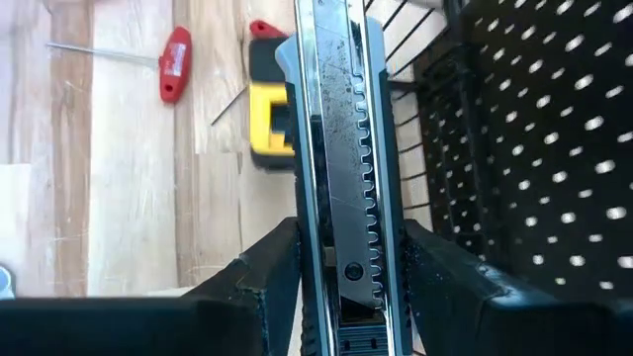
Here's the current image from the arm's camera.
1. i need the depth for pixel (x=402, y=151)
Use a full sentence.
The distance between the lens and pixel (x=402, y=151) is 35.7 centimeters.
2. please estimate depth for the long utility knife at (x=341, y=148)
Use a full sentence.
The range from the camera to the long utility knife at (x=341, y=148) is 9.3 centimeters.
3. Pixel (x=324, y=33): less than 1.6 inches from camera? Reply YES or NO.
NO
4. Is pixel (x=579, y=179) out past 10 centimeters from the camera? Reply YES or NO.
YES
